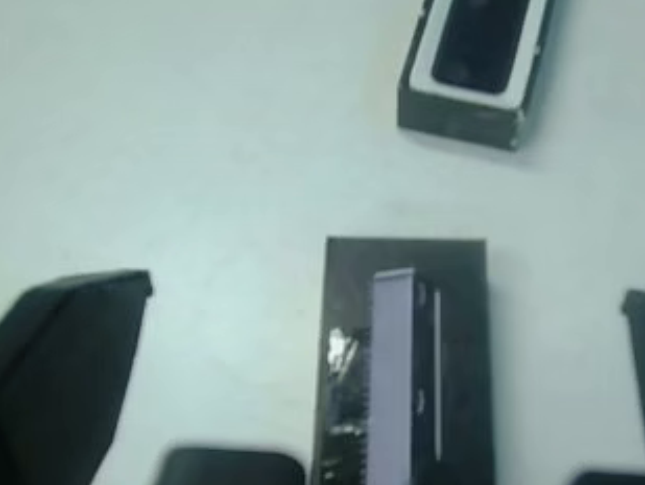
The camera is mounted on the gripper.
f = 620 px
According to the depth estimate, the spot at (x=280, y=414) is 8.2 inches from the camera.
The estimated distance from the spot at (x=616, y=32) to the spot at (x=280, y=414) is 8.4 inches.
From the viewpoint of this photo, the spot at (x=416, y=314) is 7.5 inches away.
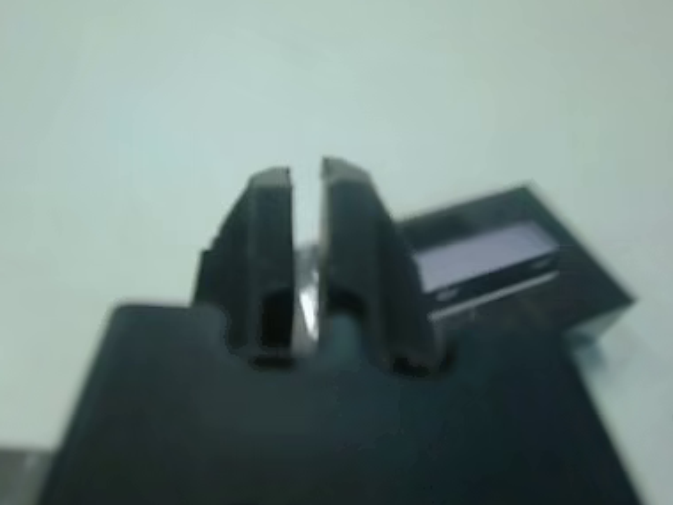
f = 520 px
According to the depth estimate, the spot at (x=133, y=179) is 8.2 inches from the camera.
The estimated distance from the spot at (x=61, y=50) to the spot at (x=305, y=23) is 5.3 inches.
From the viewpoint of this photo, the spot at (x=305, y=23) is 11.7 inches away.
